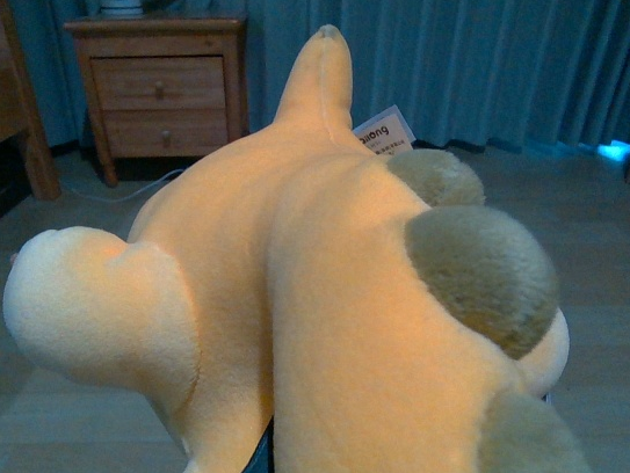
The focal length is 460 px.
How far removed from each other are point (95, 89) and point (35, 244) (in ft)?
4.592

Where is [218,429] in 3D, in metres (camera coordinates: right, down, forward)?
(-0.024, 0.049, 0.114)

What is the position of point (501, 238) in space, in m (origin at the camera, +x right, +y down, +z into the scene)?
(0.025, 0.000, 0.063)

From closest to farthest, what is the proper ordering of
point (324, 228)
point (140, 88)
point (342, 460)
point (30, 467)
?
point (342, 460) < point (324, 228) < point (30, 467) < point (140, 88)

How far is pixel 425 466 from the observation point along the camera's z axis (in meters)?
0.052

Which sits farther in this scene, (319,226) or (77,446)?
(77,446)

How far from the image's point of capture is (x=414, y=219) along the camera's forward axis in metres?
0.072

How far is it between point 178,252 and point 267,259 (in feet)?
0.114

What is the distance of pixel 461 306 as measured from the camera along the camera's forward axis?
6.2 cm

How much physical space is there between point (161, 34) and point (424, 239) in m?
1.395

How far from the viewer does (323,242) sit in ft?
0.251

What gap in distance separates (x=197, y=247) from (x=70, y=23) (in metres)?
1.429

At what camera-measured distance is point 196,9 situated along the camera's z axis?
1.444m

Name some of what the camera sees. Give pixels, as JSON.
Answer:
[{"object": "plush toy", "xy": [308, 276]}]

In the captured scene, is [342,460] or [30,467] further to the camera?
[30,467]

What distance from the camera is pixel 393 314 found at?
0.062m

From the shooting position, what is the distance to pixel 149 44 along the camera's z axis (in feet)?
4.204

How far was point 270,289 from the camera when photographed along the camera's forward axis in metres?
0.097
